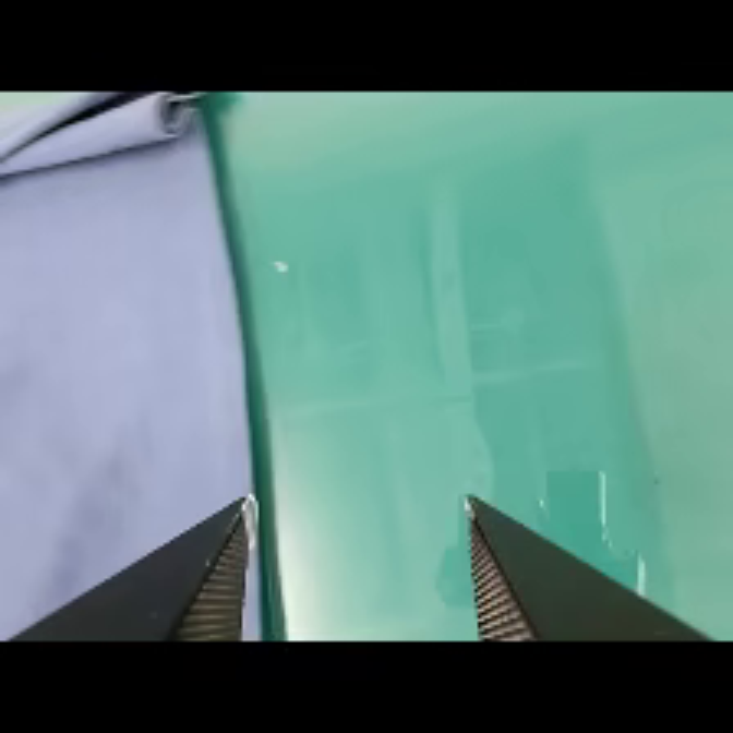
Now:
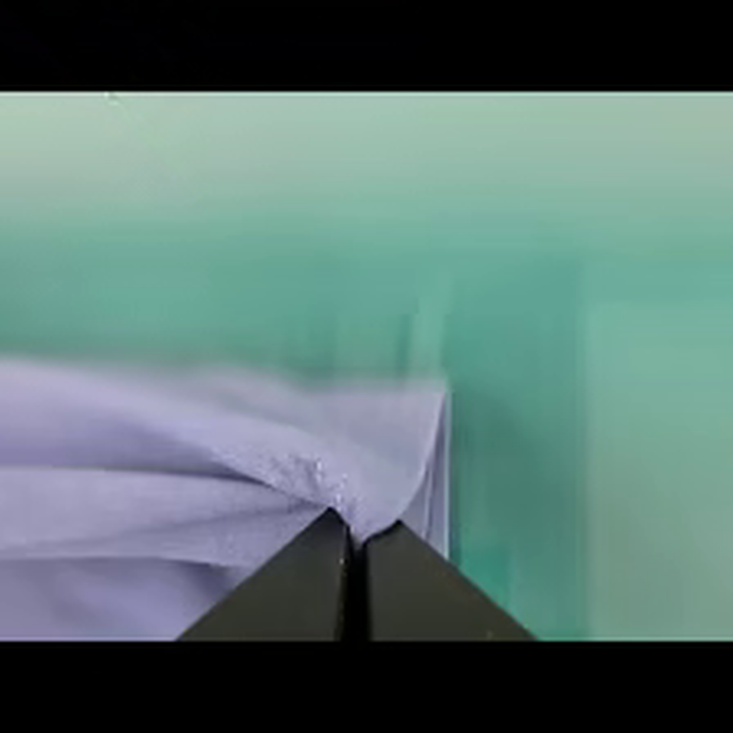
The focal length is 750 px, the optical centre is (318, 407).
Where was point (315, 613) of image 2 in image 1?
on the gripper
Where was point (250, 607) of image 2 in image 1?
on the gripper
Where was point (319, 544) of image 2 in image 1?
on the gripper
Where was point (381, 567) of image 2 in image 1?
on the gripper
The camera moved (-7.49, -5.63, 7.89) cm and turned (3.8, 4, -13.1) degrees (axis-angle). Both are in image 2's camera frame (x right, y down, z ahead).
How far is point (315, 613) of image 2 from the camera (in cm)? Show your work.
In image 1: it moves with the camera, so can't triangulate
Depth by eye ≈ 11.1 cm
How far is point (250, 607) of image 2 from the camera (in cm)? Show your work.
In image 1: it moves with the camera, so can't triangulate
Depth by eye ≈ 11.2 cm
